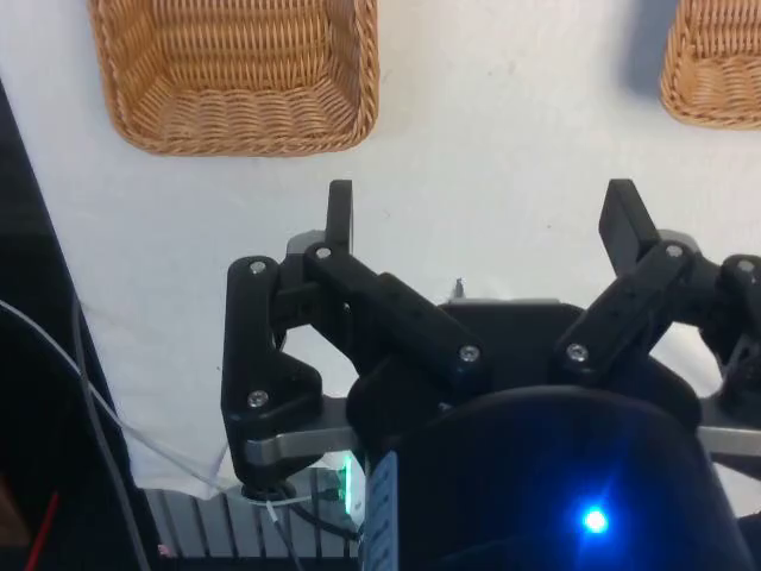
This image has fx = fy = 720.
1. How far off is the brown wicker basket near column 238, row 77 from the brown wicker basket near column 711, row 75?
14.3 inches
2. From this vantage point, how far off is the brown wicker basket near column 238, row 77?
22.0 inches
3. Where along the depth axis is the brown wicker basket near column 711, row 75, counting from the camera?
21.9 inches
